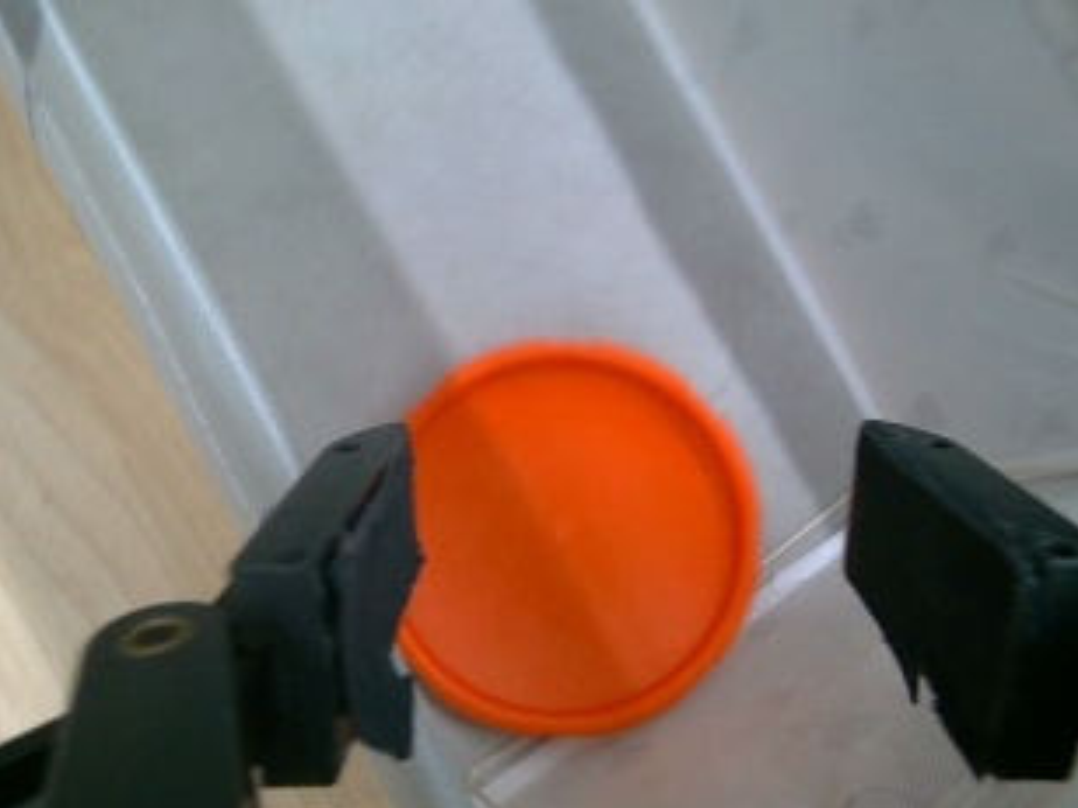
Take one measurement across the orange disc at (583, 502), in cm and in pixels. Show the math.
True size ≈ 16.1 cm
Edge pixels: (573, 734), (591, 339)
Size in pixels = √((591 - 573)² + (734 - 339)²) = 395 px
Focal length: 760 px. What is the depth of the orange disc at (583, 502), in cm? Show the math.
Depth = focal length × true size / size in pixels = 760 × 16.1 / 395 = 31.0 cm
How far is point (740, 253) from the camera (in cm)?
37.3
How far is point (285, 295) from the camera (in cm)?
30.5
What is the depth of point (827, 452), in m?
0.367
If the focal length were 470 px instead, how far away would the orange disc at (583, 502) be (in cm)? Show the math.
Depth = focal length × true size / size in pixels = 470 × 16.1 / 395 = 19.2 cm
